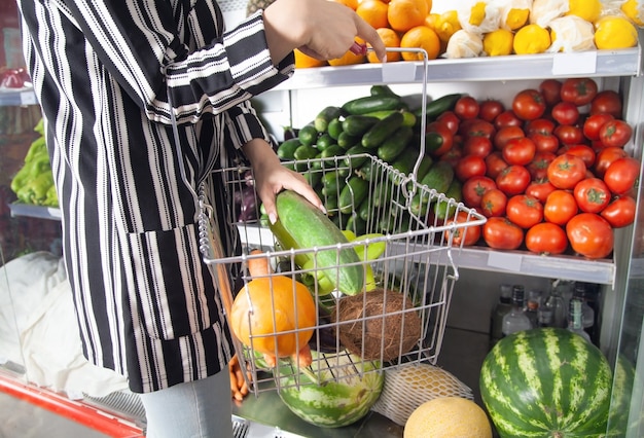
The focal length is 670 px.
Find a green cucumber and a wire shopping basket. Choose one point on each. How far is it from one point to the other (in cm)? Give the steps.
Green cucumber: pixel (317, 235), depth ≈ 79.6 cm
Wire shopping basket: pixel (338, 315), depth ≈ 81.5 cm
Offset in the image plane ≈ 10.1 cm
Depth offset = 81.5 − 79.6 = 1.9 cm
Total distance = √(offset in the image plane² + depth offset²) = √(10.1² + 1.9²) = 10.3 cm
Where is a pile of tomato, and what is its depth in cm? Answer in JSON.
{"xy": [544, 167], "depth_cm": 152.7}
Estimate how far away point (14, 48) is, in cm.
206.4
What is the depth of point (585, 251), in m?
1.357
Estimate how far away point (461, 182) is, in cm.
162.4
